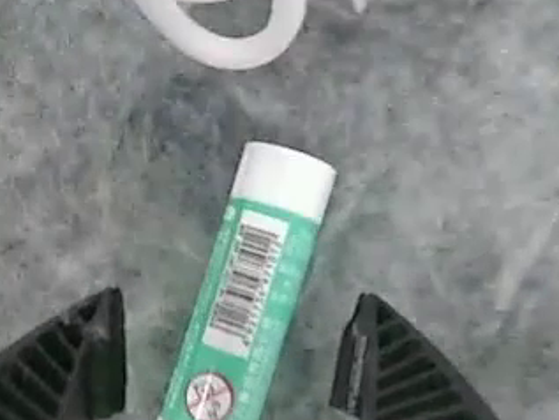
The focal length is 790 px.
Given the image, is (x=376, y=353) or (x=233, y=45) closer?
(x=376, y=353)

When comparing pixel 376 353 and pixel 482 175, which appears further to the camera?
pixel 482 175

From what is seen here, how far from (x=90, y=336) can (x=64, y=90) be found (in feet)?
0.227

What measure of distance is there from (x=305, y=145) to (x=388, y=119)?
0.020m

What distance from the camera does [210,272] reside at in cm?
15.8

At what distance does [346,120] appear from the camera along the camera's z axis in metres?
0.178

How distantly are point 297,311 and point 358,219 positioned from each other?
0.079 feet

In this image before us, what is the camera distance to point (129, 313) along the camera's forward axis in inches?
6.56

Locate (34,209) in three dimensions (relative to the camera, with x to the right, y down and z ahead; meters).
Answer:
(-0.052, 0.000, 0.165)

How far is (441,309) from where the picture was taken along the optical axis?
0.178 meters

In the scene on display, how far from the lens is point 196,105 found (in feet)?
0.566

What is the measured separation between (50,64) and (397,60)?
0.077m

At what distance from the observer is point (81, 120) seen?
0.168 metres

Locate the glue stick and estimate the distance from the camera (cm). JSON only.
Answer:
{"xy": [233, 277], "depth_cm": 15.6}

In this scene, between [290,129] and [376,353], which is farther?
[290,129]

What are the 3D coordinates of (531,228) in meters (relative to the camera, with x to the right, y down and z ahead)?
(0.055, 0.004, 0.182)

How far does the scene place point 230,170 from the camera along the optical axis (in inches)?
6.80

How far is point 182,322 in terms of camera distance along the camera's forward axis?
16.8 centimetres
